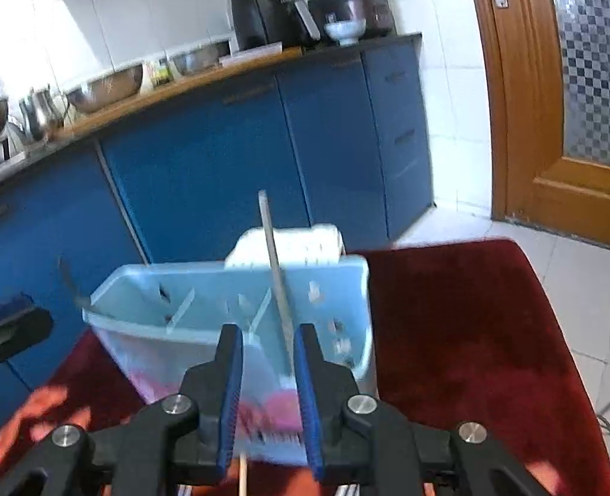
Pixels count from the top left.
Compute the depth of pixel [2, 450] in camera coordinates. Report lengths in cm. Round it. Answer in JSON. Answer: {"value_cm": 25}
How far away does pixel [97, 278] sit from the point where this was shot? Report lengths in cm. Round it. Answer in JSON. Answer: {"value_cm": 65}
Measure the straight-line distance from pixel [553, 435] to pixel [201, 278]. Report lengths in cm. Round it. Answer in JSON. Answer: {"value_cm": 30}
